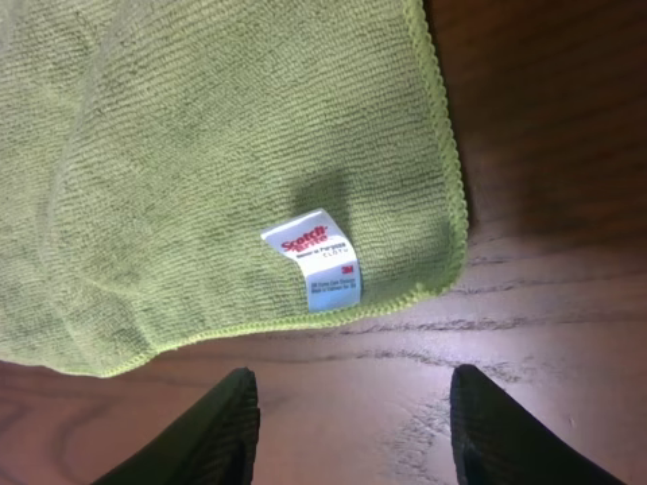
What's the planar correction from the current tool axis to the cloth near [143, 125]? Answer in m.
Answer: left by 0.073m / up by 0.044m
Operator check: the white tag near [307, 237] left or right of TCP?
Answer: left
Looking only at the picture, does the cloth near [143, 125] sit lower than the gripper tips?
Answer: nope
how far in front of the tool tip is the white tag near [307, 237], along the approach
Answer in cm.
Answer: 5.8cm
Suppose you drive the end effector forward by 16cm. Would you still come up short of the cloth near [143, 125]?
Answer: nope
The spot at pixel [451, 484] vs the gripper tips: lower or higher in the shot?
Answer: lower
